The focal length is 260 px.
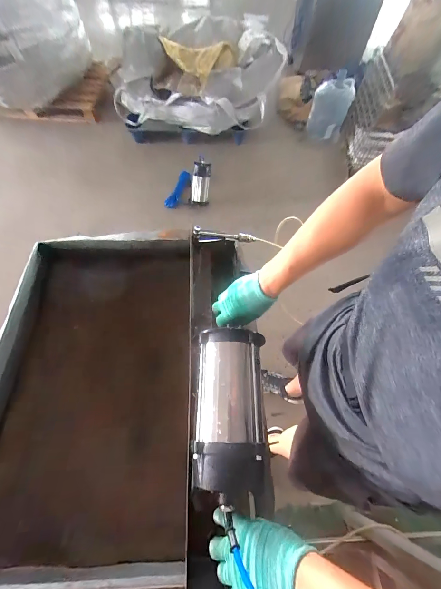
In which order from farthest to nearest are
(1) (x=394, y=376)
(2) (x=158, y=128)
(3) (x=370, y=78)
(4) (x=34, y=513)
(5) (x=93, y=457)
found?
(2) (x=158, y=128)
(3) (x=370, y=78)
(5) (x=93, y=457)
(4) (x=34, y=513)
(1) (x=394, y=376)

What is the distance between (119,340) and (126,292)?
145 millimetres

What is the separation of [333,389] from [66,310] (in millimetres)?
697

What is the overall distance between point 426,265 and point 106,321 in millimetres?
756

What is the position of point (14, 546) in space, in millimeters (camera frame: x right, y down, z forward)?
(-426, 521, 547)

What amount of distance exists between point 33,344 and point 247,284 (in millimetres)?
603

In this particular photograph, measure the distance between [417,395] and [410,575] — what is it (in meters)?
0.862

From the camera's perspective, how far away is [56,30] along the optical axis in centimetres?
175.6

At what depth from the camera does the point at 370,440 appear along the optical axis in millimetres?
354

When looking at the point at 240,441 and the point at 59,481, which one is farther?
the point at 59,481

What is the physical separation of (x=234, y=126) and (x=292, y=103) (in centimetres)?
66.7

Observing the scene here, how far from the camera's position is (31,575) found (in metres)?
0.460

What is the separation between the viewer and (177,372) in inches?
31.70

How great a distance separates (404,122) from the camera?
214.7cm

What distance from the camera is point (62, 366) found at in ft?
2.407

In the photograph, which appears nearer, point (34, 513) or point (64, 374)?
point (34, 513)

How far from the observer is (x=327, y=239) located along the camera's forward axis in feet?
1.459

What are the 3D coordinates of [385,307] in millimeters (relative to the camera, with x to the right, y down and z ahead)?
(191, 15, 307)

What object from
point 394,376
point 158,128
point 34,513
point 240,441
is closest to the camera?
point 394,376

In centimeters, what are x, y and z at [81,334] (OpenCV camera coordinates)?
(-39.8, 11.5, 75.5)

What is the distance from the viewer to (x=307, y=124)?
2.043 metres

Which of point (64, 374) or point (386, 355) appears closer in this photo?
point (386, 355)

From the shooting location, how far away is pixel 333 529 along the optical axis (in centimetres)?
102.2
